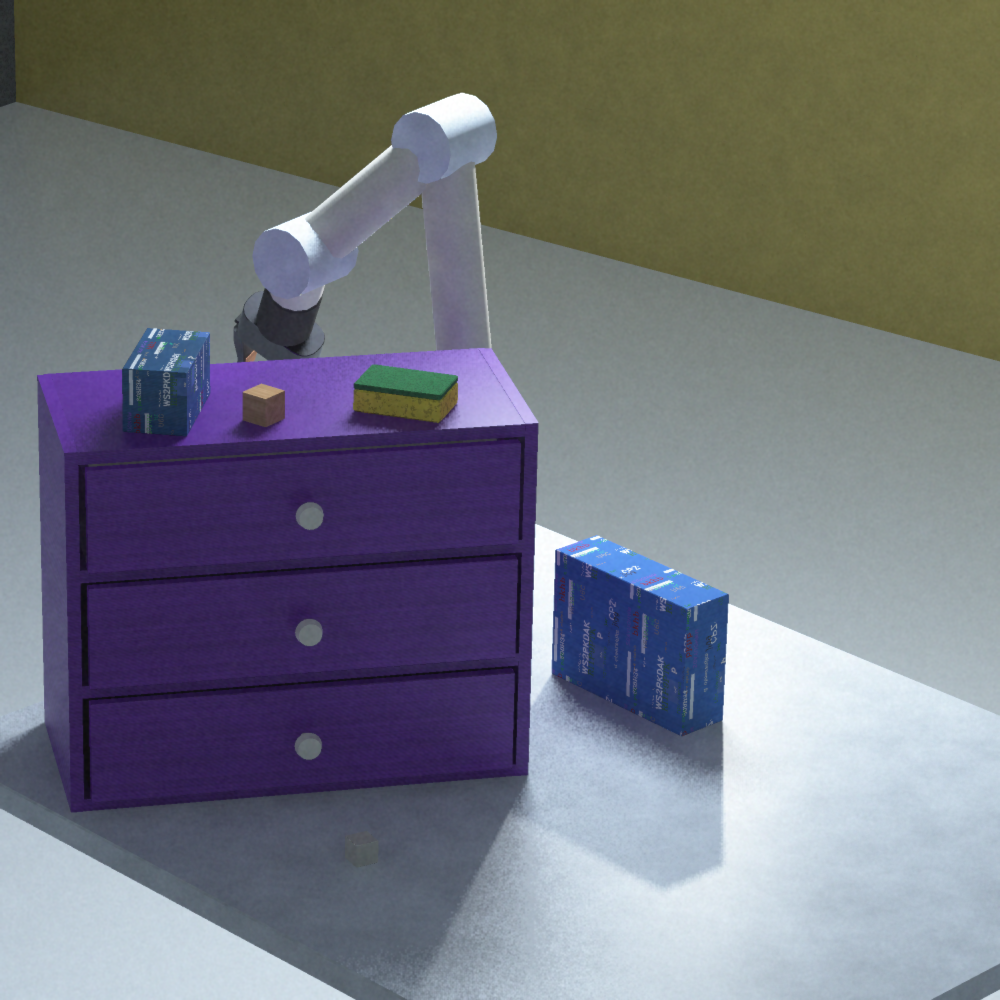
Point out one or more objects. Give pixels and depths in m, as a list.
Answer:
- box (166, 382): 4.095 m
- sponge (405, 393): 4.161 m

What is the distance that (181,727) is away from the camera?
165.27 inches

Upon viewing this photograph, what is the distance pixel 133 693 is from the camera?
4.185m

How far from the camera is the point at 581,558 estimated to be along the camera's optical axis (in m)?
4.473

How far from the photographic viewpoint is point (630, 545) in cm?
699.0

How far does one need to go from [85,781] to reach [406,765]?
1.082 feet

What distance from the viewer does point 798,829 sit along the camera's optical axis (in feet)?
13.856

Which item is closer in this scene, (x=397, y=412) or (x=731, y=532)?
(x=397, y=412)

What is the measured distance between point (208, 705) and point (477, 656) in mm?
280

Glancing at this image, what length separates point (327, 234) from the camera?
4.491 meters

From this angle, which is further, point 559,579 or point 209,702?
point 559,579

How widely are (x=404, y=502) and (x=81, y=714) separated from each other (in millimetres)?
391

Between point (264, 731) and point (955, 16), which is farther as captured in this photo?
point (955, 16)

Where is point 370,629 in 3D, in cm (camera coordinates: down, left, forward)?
(13.1, 13.1, 420.3)

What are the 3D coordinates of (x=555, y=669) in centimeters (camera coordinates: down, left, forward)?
(18.6, -6.1, 454.5)

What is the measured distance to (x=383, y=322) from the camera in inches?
313.22

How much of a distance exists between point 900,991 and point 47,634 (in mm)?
997

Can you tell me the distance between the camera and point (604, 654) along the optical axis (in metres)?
4.476
